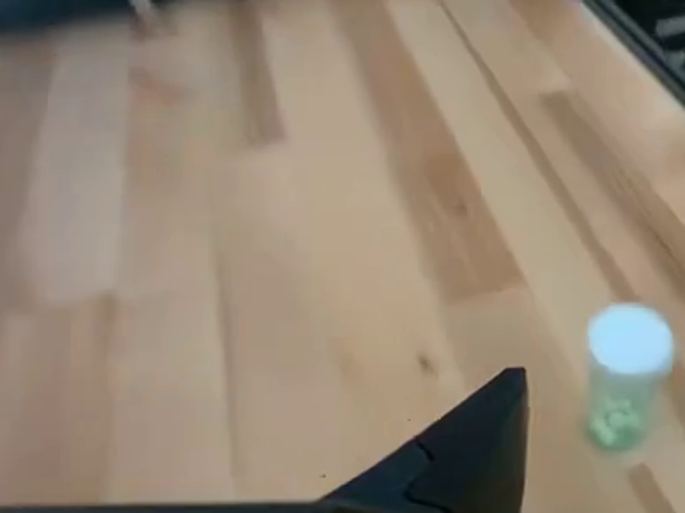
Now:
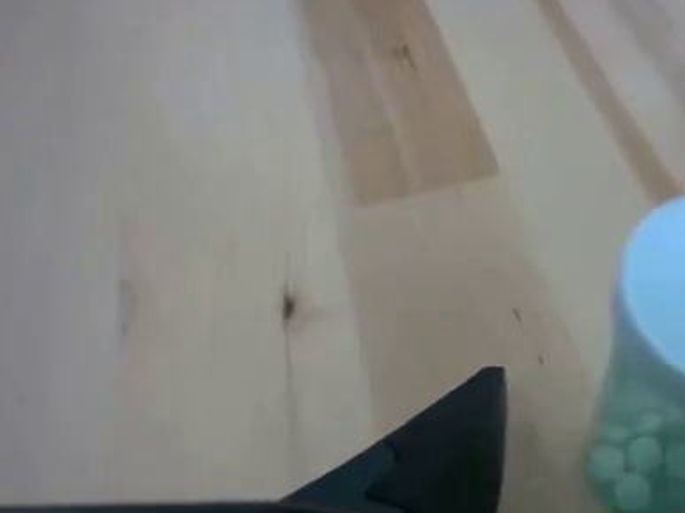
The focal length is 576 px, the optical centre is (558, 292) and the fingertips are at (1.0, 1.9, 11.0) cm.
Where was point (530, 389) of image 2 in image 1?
[549, 393]
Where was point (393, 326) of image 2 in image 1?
[478, 368]
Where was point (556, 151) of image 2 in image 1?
[556, 264]
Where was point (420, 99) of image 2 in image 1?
[475, 239]
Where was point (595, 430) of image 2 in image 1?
[587, 412]
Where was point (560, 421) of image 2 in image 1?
[568, 410]
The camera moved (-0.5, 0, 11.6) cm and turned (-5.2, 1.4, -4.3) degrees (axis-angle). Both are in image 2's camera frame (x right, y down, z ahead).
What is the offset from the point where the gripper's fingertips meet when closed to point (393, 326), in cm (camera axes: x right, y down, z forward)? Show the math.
Same point in image 1: (478, 368)
Lens distortion: small
Without the rotation = (478, 368) rotated by (5.2, -1.4, 4.3) degrees = (461, 309)
Disparity in x = 461 - 393 = 68 px
Pixels from centre = 461 - 558 = -97 px
Depth = (focal length * move right - pixels from centre * move ahead) / disparity = (576 * (-0.5) - (-97) * 11.6) / 68 = (-288 - (-1125.2)) / 68 = 837.2 / 68 = 12.3 cm
Right of the camera = (x - centre x) * depth / focal length = (393 - 558) * 12.3 / 576 = -3.5 cm
Down from the camera = (y - centre y) * depth / focal length = (326 - 292) * 12.3 / 576 = 0.7 cm
Offset = (right, down, depth) - fingertips = (-3.5, 0.7, 12.3) - (1.0, 1.9, 11.0) = (-4.5, -1.2, 1.3) cm
Between the fingers? no
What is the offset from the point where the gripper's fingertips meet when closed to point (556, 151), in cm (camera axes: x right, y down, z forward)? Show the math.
Same point in image 1: (556, 264)
Lens distortion: small
Without the rotation = (556, 264) rotated by (5.2, -1.4, 4.3) degrees = (546, 211)
Disparity in y = 211 - 151 = 60 px
Pixels from centre = 211 - 292 = -81 px
Depth = (focal length * move down - pixels from centre * move ahead) / disparity = (576 * 0 - (-81) * 11.6) / 60 = (0 - (-939.6)) / 60 = 939.6 / 60 = 15.7 cm
Right of the camera = (x - centre x) * depth / focal length = (556 - 558) * 15.7 / 576 = -0.1 cm
Down from the camera = (y - centre y) * depth / focal length = (151 - 292) * 15.7 / 576 = -3.8 cm
Offset = (right, down, depth) - fingertips = (-0.1, -3.8, 15.7) - (1.0, 1.9, 11.0) = (-1.1, -5.7, 4.7) cm
Between the fingers? no
